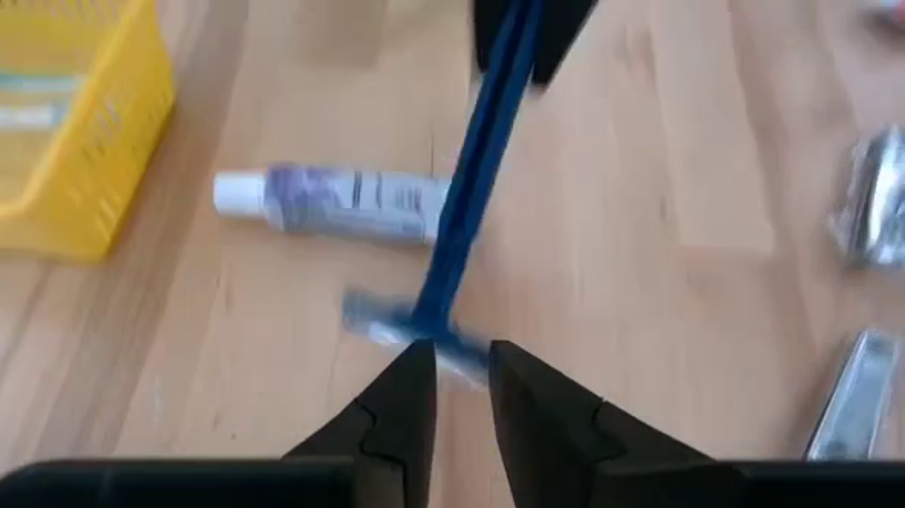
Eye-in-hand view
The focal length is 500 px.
How far are the gripper fingertips from the white mini tube at 333,199?
4 in.

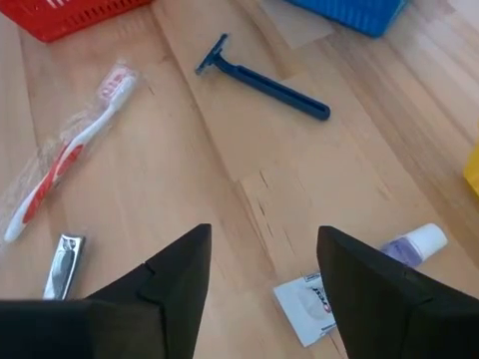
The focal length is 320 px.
How far are the gripper fingertips from the wrapped red toothbrush at 69,159?
8 in.

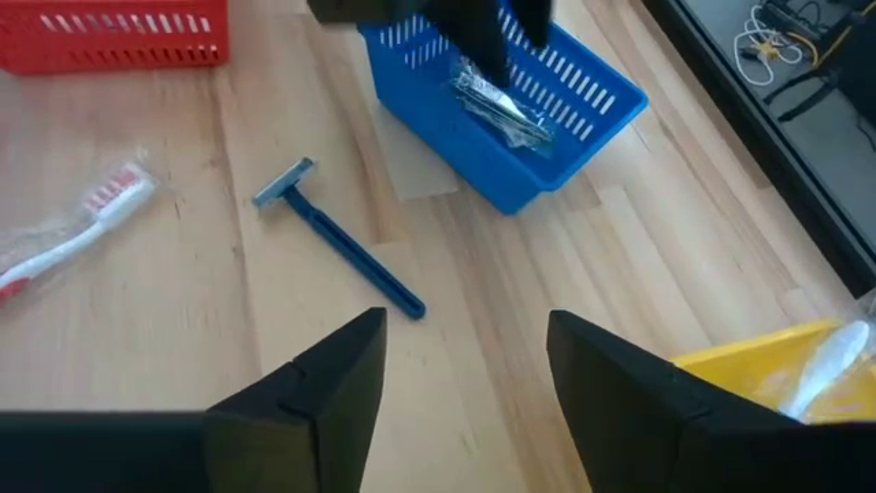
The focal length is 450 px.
How far are the gripper fingertips from the red-bristled toothbrush at 123,203?
9 in.

